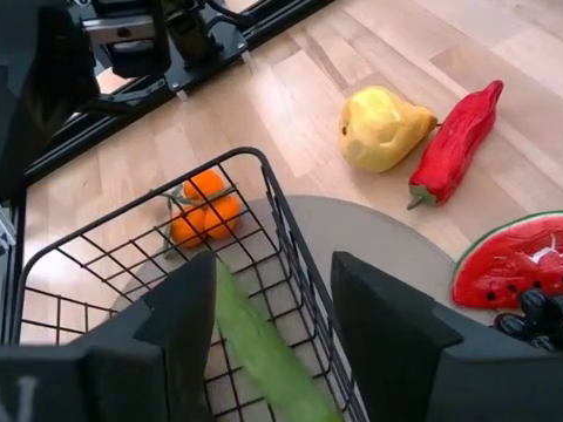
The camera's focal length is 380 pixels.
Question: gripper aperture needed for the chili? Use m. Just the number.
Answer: 0.035

